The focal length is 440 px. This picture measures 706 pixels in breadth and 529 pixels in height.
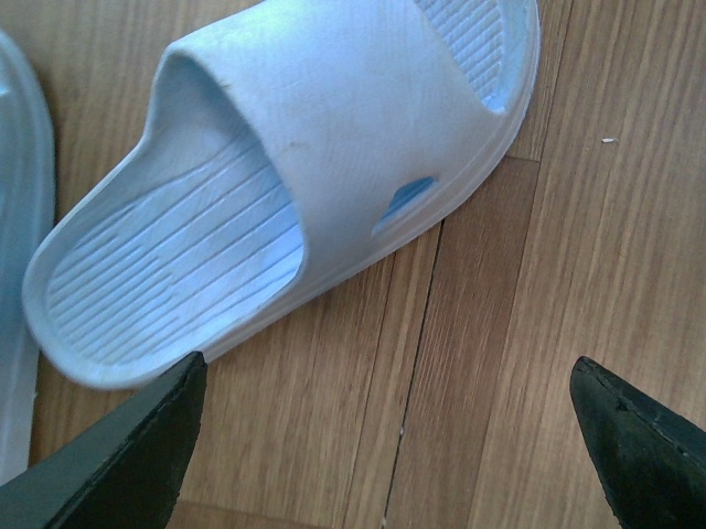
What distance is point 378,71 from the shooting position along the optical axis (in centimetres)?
13.9

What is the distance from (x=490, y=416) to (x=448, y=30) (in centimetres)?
16.1

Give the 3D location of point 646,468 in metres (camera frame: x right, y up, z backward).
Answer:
(0.051, -0.035, -0.075)

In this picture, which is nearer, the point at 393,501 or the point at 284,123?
the point at 284,123

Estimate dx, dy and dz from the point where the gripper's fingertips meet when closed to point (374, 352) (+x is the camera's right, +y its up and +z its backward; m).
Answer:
(0.001, -0.014, -0.093)

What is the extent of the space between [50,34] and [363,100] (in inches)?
6.24

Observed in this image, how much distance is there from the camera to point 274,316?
0.598 ft

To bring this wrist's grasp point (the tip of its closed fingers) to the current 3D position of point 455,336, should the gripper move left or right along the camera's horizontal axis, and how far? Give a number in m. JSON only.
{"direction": "right", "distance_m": 0.036}

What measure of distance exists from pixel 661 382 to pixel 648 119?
4.45 inches

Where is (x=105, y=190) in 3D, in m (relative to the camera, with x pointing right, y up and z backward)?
(-0.099, 0.032, -0.174)

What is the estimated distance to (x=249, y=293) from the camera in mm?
178

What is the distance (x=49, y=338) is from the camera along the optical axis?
181mm

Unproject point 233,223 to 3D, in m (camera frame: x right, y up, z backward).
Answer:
(-0.049, 0.019, -0.179)

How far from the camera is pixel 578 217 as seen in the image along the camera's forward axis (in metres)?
0.187

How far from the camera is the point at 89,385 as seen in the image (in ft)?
0.594

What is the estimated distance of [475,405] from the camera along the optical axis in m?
0.193

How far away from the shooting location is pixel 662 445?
72 millimetres

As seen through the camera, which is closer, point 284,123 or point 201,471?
point 284,123

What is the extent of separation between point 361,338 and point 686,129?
16.4cm

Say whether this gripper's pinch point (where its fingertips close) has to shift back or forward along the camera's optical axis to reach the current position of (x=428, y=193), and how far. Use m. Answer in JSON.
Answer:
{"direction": "forward", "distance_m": 0.063}

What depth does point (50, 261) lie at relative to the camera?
7.02 inches

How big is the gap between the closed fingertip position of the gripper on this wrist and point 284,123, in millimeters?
77

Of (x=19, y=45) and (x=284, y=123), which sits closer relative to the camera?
(x=284, y=123)

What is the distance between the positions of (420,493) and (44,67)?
254mm
